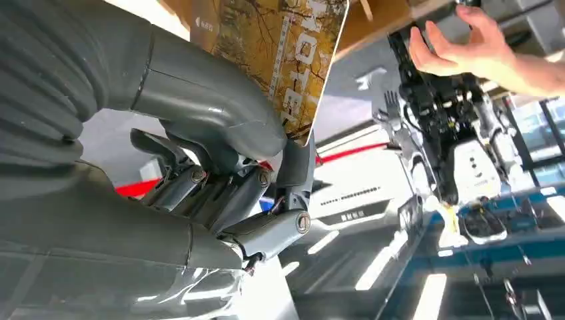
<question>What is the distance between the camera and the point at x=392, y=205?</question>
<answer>7.05 meters</answer>
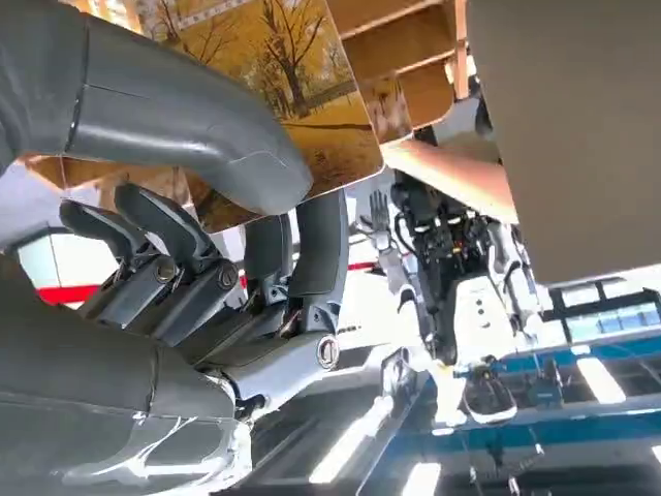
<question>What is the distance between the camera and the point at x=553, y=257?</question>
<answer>0.28 meters</answer>
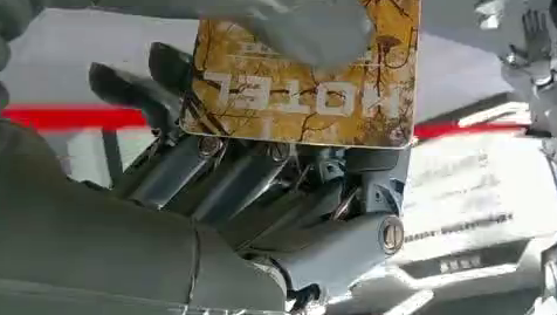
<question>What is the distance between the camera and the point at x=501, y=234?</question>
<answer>6.70 meters</answer>
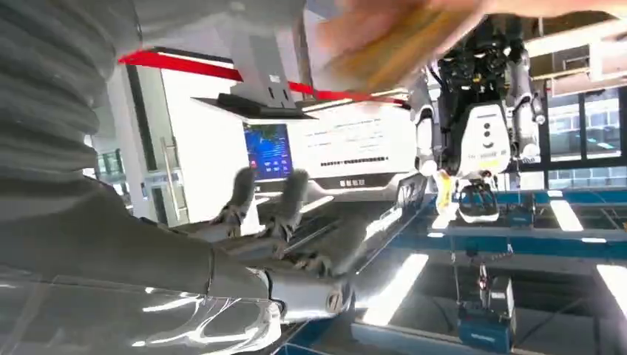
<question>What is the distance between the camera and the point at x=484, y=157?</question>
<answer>1.71 meters</answer>
